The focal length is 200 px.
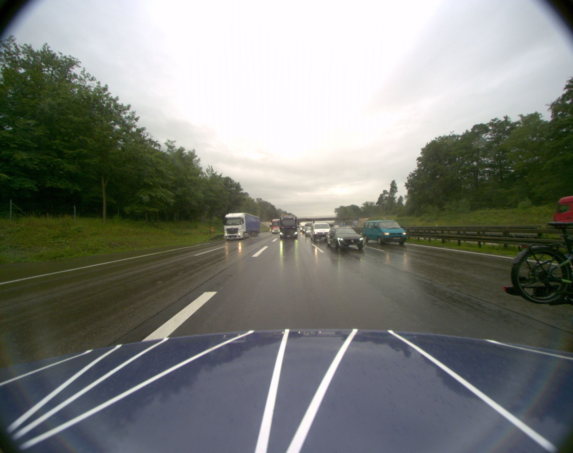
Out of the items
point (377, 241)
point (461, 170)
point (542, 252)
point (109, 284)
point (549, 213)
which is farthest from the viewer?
point (461, 170)

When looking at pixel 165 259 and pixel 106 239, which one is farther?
pixel 106 239

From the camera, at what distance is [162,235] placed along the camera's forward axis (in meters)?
23.4

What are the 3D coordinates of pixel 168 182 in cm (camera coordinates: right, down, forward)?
(-1625, -633, 2753)

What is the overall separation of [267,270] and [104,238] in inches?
660

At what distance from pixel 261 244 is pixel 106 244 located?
1227 cm

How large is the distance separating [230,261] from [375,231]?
11.7 m

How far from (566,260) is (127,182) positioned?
31190mm

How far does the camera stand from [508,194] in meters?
42.9

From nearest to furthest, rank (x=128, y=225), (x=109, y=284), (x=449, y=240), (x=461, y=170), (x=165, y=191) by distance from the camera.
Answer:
(x=109, y=284), (x=449, y=240), (x=128, y=225), (x=165, y=191), (x=461, y=170)

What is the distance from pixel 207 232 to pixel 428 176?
210 ft

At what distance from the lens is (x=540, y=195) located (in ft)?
120

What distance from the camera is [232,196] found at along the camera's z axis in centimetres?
5535

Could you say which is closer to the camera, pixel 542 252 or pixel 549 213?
pixel 542 252

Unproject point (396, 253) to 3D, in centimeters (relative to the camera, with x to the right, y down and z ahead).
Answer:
(822, 185, 1511)

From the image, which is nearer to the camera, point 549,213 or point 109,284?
point 109,284

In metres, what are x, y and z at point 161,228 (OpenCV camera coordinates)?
(-16.69, -0.04, 26.59)

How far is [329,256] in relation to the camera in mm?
11098

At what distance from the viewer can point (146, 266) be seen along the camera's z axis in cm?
963

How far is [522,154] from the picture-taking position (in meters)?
38.3

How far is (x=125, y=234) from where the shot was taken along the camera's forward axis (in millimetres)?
19245

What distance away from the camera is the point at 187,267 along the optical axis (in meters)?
9.12

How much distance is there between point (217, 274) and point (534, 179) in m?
61.1
